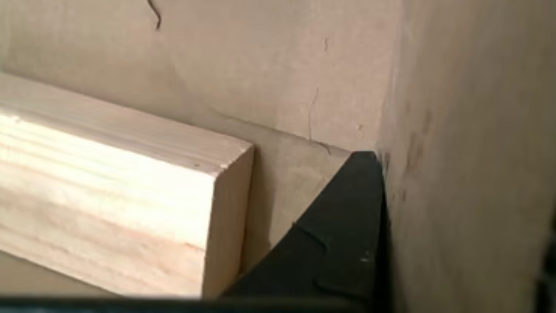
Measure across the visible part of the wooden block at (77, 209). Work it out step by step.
Real span ~ 6.7 cm
Endpoints: (60, 271), (108, 102)
Span in pixels = sqrt((108 - 60)**2 + (271 - 102)**2) = 176 px
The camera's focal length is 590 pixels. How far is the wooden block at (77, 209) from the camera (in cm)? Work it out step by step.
Depth = focal length * real span / span in pixels = 590 * 6.7 / 176 = 22.5 cm
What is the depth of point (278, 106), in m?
0.224
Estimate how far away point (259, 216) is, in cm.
23.6
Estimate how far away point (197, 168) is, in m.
0.201
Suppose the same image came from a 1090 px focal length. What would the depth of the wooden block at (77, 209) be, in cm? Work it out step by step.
Depth = focal length * real span / span in pixels = 1090 * 6.7 / 176 = 41.5 cm
